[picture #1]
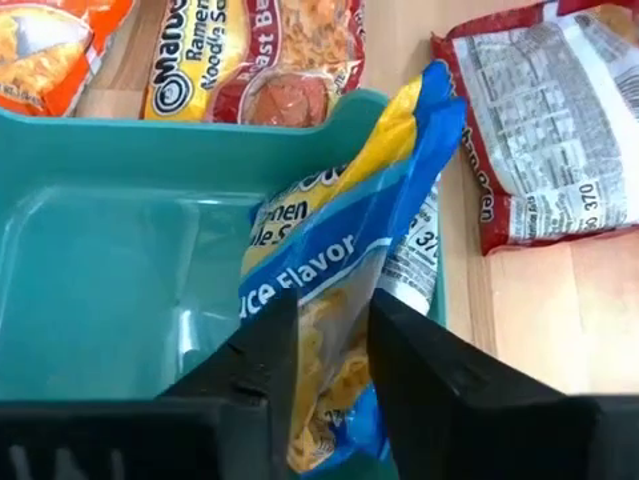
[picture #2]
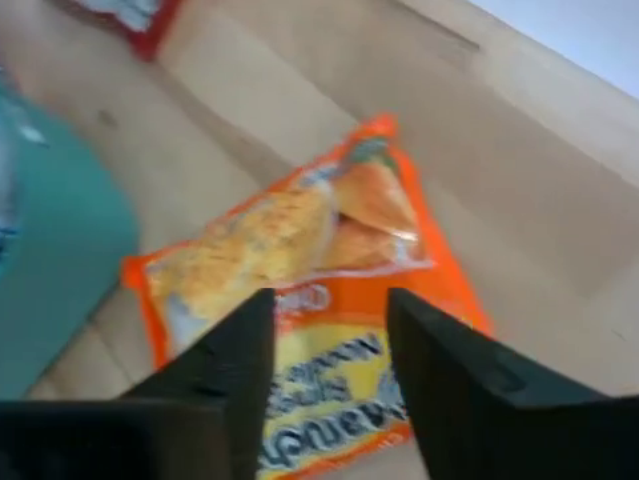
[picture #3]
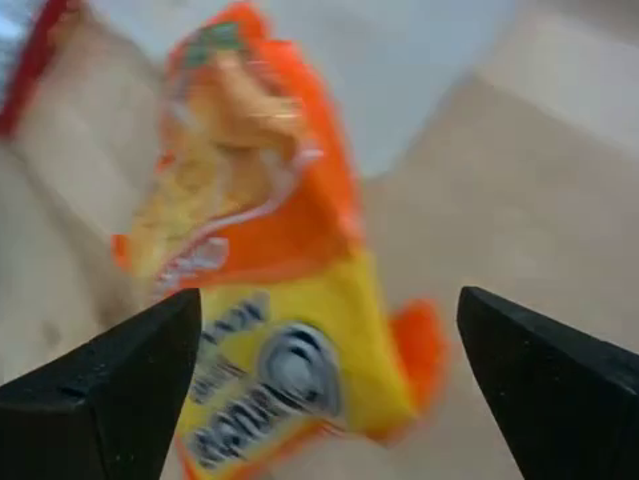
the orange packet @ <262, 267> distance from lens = 11.3 centimeters
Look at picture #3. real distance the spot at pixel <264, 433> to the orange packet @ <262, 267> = 5.0 centimeters
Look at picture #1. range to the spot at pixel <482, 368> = 6.7 centimeters
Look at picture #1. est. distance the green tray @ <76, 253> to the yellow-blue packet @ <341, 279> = 15.7 centimeters
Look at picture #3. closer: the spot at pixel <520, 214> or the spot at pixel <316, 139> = the spot at pixel <316, 139>
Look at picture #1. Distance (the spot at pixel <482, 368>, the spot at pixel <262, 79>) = 17.9 centimeters
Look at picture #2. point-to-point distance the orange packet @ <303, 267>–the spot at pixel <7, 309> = 12.0 centimeters
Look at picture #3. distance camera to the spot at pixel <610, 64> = 15.3 centimeters
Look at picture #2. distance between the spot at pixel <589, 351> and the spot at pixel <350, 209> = 9.8 centimeters
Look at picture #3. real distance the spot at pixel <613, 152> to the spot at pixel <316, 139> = 10.6 centimeters
